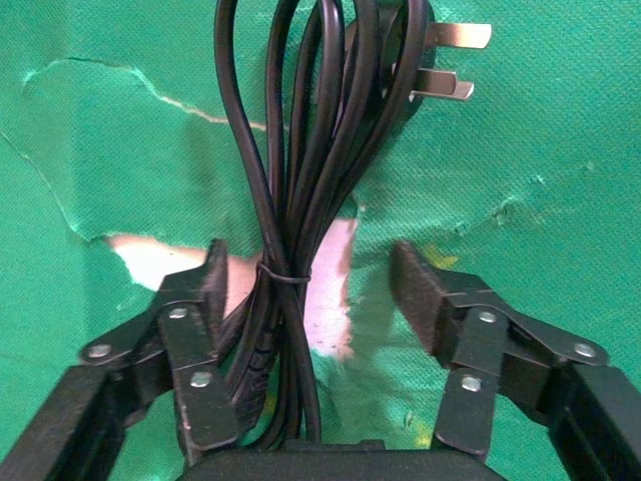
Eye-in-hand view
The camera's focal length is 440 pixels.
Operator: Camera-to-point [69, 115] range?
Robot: Maybe 173 mm.
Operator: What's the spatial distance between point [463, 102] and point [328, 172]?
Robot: My estimate is 64 mm.
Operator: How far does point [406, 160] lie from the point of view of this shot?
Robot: About 173 mm from the camera.
